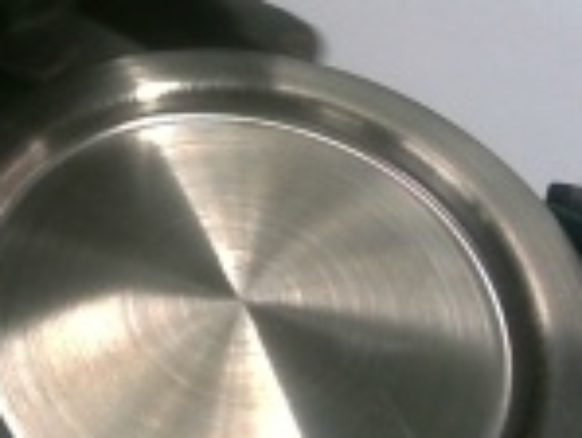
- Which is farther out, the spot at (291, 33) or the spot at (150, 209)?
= spot at (291, 33)
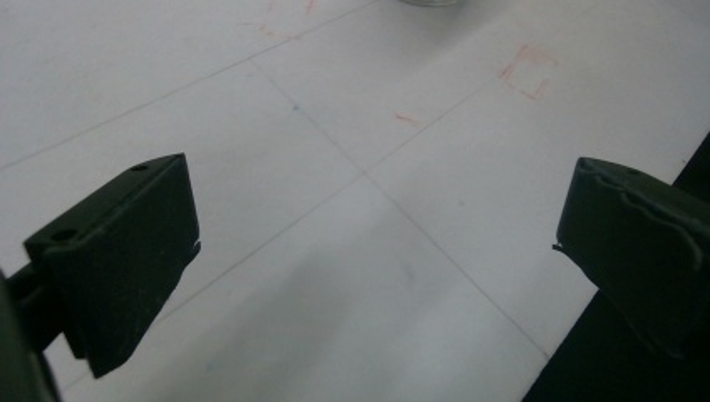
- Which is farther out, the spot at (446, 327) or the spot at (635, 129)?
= spot at (635, 129)
